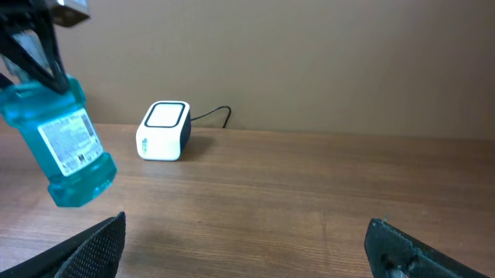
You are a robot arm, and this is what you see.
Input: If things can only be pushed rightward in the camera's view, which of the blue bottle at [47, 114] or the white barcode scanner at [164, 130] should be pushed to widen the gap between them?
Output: the white barcode scanner
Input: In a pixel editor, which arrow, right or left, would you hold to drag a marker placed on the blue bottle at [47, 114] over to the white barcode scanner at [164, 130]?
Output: right
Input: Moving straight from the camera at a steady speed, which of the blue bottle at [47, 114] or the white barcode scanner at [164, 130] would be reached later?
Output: the white barcode scanner
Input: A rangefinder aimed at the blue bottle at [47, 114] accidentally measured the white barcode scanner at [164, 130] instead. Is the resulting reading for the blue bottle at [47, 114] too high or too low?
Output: too high
